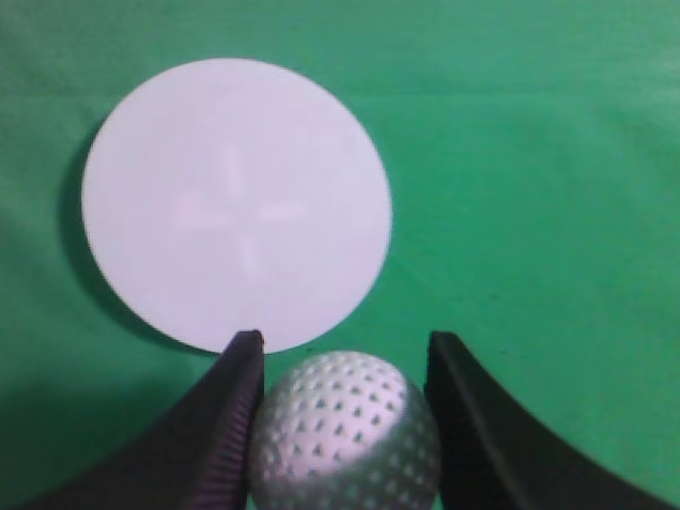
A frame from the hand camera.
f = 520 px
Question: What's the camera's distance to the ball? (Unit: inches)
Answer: about 4 inches

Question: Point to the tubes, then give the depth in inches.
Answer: I can't see the tubes here.

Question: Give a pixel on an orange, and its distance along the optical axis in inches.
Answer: I can't answer that: there isn't an orange in the photo.

